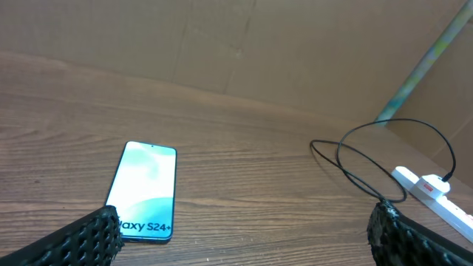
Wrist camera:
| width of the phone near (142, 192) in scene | 7.3 cm. |
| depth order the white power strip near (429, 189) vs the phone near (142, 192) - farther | The white power strip. |
